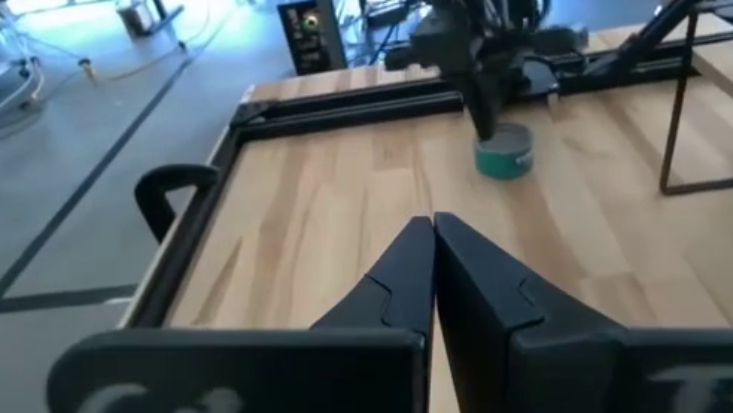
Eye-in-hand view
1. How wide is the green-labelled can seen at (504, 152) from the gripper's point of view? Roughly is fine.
6 centimeters.
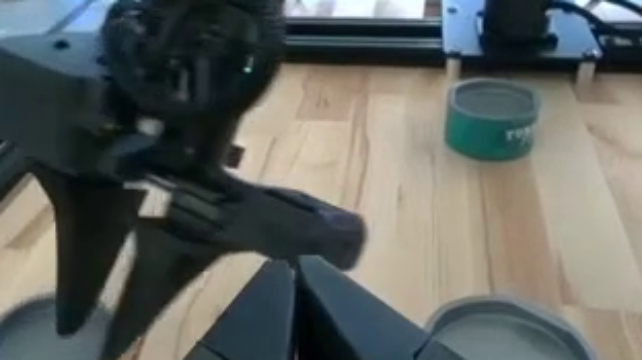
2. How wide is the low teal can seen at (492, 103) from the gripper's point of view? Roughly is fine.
6 centimeters.
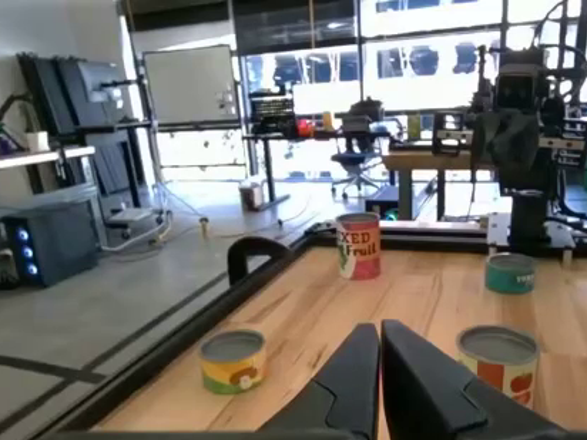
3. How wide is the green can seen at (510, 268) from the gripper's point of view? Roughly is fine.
6 centimeters.
